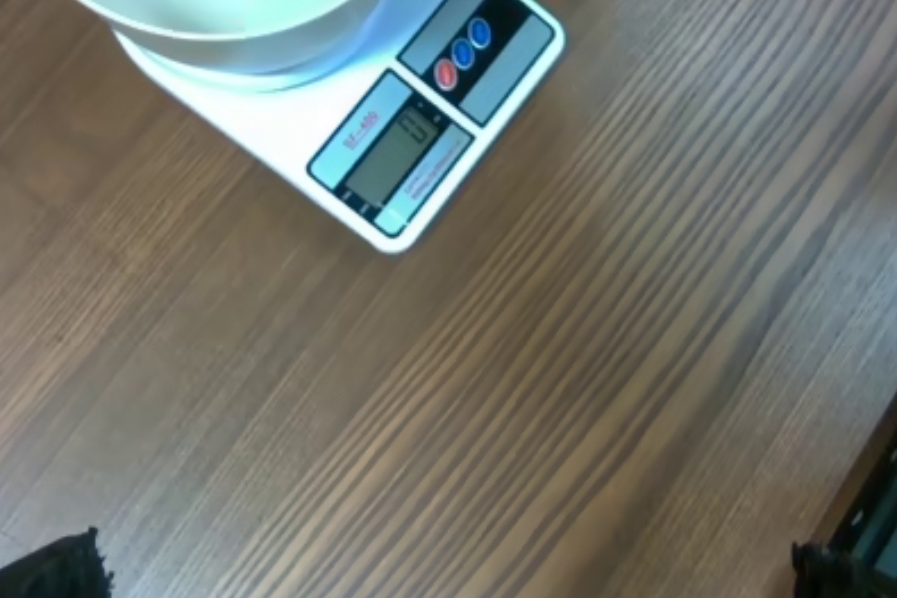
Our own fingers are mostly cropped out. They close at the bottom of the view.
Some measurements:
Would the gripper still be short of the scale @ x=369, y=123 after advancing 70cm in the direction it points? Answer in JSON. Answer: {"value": false}
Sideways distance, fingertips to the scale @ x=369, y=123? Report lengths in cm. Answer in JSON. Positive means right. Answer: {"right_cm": -4.7}
